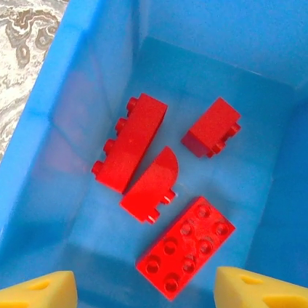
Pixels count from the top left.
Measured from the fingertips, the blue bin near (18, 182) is 6 centimetres away.
